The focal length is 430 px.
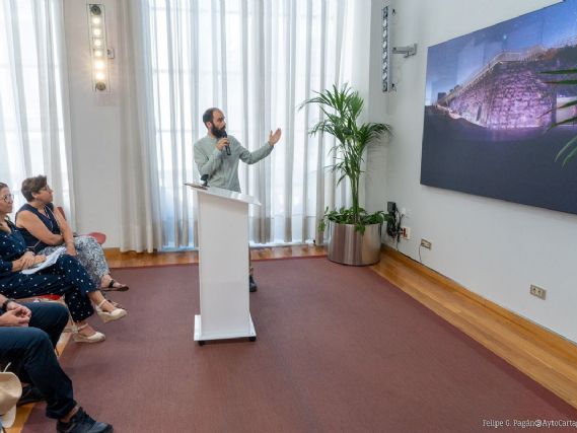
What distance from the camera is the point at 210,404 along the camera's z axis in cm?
217

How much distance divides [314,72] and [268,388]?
363cm

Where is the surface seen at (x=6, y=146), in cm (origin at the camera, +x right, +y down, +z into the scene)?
(-282, -70, 423)

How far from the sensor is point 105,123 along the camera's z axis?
448 centimetres

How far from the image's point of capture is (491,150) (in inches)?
127

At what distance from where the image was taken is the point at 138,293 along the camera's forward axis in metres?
3.66

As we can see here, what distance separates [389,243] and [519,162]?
2070 millimetres

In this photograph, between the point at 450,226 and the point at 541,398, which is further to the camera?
the point at 450,226

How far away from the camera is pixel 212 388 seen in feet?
7.56

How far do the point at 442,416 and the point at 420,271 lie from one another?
2.24 meters

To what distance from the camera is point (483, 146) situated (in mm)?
3307

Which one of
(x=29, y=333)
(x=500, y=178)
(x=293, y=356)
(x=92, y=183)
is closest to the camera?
(x=29, y=333)

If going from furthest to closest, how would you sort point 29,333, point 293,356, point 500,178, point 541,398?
point 500,178
point 293,356
point 541,398
point 29,333

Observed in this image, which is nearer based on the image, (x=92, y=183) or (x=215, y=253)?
(x=215, y=253)

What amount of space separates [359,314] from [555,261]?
4.40 ft

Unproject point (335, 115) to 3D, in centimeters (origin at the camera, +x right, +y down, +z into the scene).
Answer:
(50, -109, 467)

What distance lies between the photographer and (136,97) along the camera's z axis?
441cm

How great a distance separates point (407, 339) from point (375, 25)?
10.9 feet

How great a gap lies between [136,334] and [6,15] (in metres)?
3.35

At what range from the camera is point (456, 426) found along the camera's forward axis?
2.04 meters

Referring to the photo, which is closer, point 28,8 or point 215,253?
point 215,253

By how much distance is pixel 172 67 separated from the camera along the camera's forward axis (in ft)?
14.6

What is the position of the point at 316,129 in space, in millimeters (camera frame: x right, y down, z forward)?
(298, -920, 4562)
